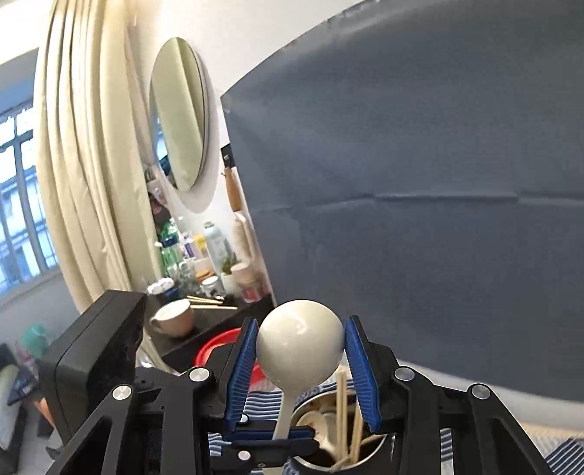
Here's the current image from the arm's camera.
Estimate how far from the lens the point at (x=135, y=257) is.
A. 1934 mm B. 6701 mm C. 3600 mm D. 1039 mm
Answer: D.
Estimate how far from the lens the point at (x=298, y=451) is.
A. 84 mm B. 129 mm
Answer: B.
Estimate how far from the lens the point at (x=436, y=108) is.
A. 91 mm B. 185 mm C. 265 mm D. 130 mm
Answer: C.
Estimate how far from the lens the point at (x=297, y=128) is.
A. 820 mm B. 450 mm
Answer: B.
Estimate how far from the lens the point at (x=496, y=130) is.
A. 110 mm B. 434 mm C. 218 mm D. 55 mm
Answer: C.
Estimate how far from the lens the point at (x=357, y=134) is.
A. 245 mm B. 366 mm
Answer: B.
